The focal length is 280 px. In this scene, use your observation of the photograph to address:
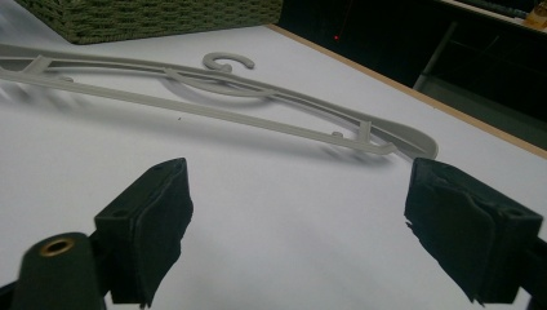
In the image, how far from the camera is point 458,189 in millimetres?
73

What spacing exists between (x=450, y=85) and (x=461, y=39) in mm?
231

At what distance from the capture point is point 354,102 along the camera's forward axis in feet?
1.155

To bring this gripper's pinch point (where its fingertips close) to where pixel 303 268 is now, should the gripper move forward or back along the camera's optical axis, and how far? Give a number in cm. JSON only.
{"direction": "forward", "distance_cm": 5.1}

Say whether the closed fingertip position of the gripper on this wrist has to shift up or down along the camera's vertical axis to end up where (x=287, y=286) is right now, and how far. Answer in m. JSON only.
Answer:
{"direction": "down", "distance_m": 0.065}

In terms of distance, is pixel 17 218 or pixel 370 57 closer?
pixel 17 218

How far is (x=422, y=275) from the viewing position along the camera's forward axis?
0.177m

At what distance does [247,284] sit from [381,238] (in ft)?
0.328

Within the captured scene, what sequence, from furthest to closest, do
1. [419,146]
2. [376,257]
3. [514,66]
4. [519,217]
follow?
[514,66] > [419,146] > [376,257] > [519,217]

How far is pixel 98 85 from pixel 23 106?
6.0 centimetres

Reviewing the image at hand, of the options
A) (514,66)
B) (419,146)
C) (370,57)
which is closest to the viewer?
(419,146)

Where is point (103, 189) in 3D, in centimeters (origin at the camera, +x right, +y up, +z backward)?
(-10.5, -2.1, -17.3)

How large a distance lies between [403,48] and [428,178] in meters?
1.724

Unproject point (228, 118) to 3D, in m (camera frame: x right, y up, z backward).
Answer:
(-0.039, 0.032, -0.249)

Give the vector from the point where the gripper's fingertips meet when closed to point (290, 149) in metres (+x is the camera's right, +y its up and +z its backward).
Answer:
(0.007, 0.011, -0.137)

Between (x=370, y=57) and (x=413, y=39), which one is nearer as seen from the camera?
(x=413, y=39)

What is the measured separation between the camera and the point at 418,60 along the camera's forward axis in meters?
1.503

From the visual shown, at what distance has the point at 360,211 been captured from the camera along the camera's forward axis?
210 mm

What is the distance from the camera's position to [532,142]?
1.336 meters

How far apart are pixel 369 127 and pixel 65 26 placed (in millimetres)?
347

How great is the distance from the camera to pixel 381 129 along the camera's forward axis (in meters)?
0.293

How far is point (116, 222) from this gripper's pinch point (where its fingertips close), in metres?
0.067

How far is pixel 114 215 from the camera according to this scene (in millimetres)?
63

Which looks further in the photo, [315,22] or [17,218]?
[315,22]

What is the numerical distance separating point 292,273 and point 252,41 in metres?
0.380

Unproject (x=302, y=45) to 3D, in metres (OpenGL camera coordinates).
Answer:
(0.052, 0.190, -0.489)

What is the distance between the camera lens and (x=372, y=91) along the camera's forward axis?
1.296 feet
